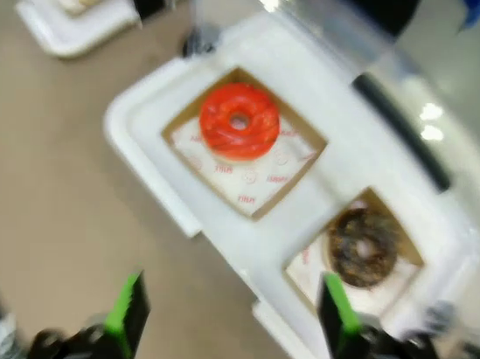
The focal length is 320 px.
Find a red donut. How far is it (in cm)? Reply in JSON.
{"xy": [240, 116], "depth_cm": 34.5}
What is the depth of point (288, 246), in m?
0.342
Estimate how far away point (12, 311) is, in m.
0.312
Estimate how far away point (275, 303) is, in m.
0.324
